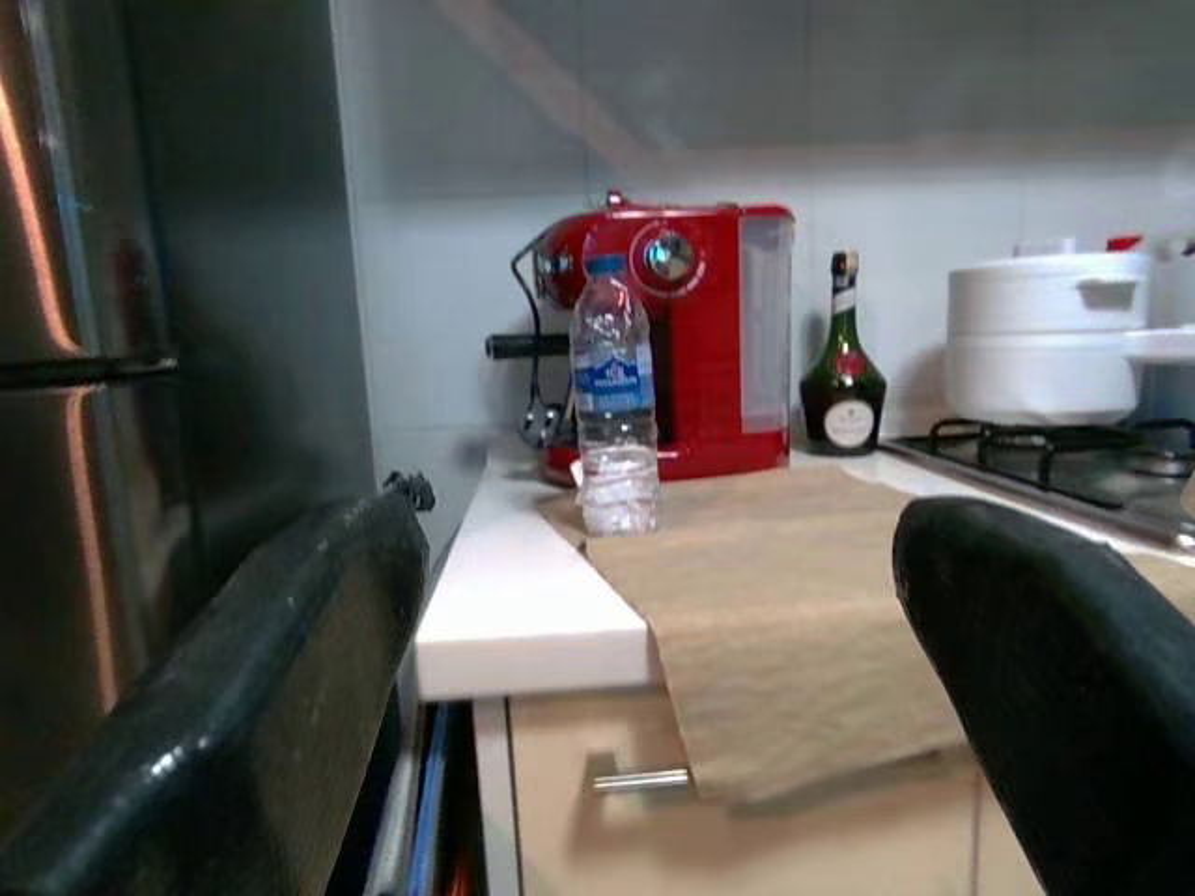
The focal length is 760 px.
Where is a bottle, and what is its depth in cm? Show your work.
Pixel: (607, 331)
Edge pixels: (605, 256), (622, 533)
Span in the image = √((622 − 605)² + (533 − 256)²) = 278 px
True span ≈ 20.7 cm
Depth = focal length × true span ÷ span in the image = 760 × 20.7 ÷ 278 = 56.6 cm
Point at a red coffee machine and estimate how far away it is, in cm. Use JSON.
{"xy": [706, 266], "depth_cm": 71.9}
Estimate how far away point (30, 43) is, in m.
0.332
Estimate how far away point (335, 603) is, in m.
0.071
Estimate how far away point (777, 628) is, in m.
0.412
